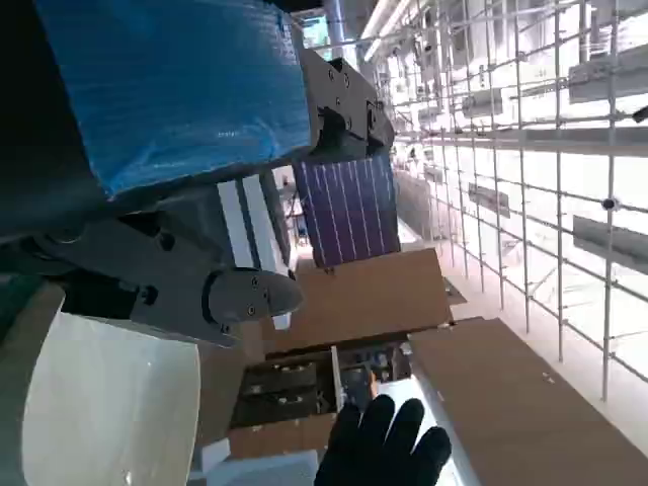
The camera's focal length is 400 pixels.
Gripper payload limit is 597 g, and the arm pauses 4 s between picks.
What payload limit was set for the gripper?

597 g

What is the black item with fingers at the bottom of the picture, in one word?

Glove

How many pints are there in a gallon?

There are 8 pints in a gallon.

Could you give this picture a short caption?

Gripper above an open cardboard box

Given the point near (111, 405) and the spot at (374, 244), return the one farther from the camera.

the spot at (374, 244)

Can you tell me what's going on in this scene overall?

A dark gripper, partly covered by something shiny and blue, reaches in from the left over an open cardboard box with items inside. A black-gloved hand shows at the bottom, and a metal wire grid runs along the bright right side.

